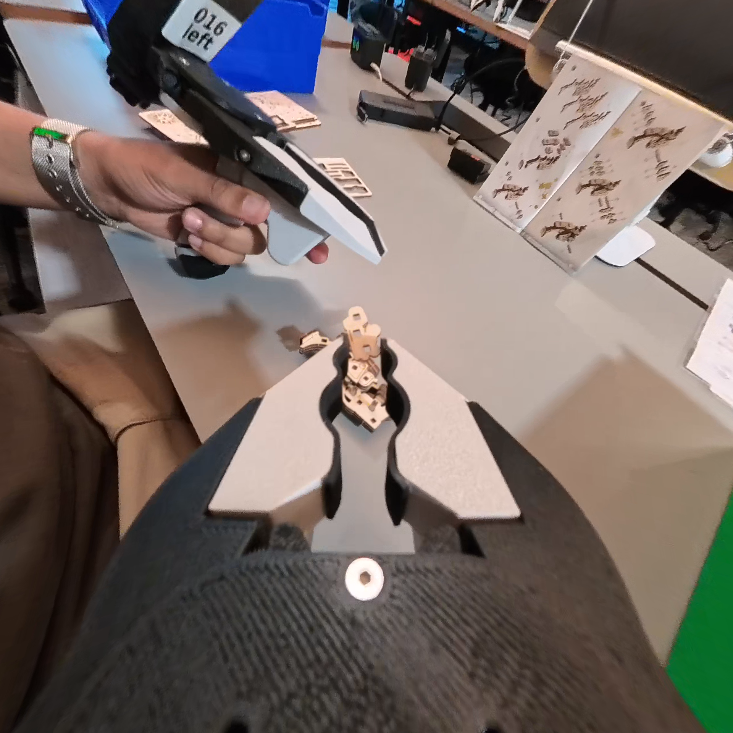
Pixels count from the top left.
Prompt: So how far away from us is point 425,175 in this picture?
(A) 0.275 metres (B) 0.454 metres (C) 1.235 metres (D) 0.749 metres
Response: (B) 0.454 metres

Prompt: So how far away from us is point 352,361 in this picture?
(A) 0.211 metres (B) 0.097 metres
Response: (A) 0.211 metres

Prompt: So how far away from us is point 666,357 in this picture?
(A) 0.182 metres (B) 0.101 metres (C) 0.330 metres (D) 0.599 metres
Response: (C) 0.330 metres

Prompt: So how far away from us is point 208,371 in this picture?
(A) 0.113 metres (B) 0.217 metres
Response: (B) 0.217 metres

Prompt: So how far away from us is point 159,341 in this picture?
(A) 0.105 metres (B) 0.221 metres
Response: (B) 0.221 metres

